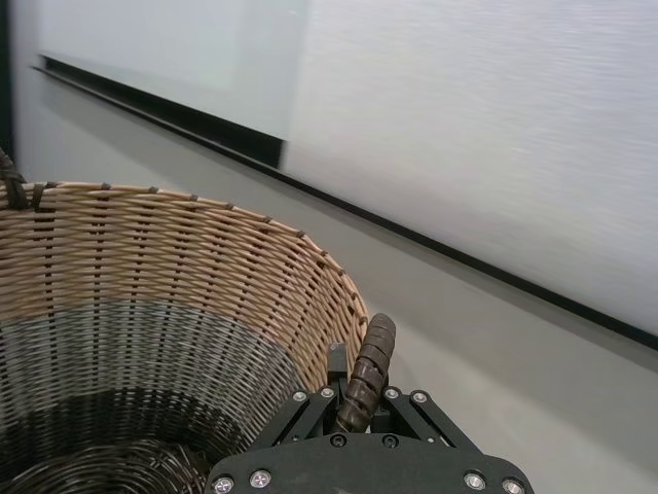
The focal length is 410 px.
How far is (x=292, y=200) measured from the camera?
0.580m

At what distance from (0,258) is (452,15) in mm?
467

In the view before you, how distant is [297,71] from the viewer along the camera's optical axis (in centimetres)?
51.2

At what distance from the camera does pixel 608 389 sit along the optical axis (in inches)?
16.41

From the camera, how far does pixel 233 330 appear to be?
0.442 m

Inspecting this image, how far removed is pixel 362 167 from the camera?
492mm

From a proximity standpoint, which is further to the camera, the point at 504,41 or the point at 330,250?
the point at 330,250

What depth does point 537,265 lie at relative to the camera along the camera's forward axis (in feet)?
1.354

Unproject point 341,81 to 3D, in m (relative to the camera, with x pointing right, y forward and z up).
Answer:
(0.015, 0.484, 0.200)

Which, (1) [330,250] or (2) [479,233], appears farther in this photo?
(1) [330,250]

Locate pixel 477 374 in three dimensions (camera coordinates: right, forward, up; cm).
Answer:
(17.9, 48.6, -15.0)

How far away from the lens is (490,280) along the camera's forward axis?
0.458 metres

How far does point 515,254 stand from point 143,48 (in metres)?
0.638

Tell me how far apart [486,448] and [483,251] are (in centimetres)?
25.3

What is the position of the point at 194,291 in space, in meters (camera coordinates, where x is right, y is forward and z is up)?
(-0.141, 0.426, -0.045)

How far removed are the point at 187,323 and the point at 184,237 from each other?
0.096 meters

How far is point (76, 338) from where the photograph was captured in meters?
0.386

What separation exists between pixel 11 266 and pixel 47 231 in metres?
0.038

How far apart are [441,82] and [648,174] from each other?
0.209 m

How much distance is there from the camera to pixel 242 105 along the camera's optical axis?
0.569 m

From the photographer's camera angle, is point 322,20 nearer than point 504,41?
No
